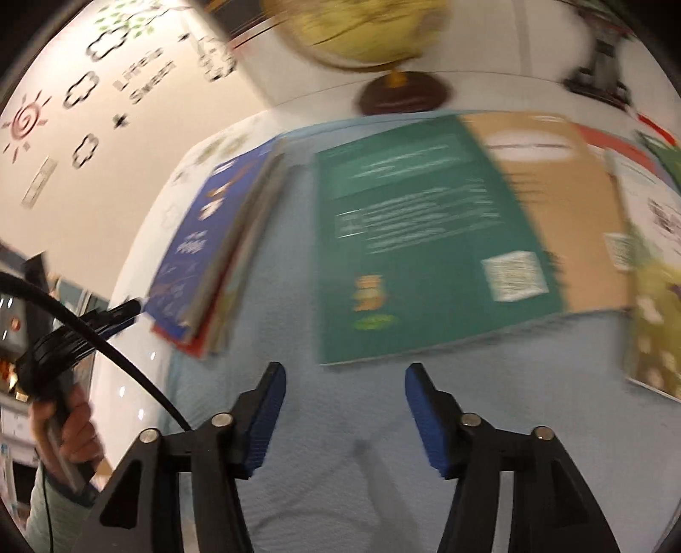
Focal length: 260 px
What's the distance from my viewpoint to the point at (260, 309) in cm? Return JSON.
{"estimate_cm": 21.7}
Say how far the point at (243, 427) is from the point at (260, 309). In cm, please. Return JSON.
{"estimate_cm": 15.2}
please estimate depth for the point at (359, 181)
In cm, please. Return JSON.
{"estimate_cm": 23.0}
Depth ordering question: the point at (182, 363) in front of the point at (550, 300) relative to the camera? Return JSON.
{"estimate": false}
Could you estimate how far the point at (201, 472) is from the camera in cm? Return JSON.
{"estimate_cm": 5.2}
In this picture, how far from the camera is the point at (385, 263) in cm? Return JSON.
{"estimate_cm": 18.8}
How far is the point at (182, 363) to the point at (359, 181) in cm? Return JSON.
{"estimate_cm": 25.5}
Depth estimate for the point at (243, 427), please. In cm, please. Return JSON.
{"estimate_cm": 7.2}
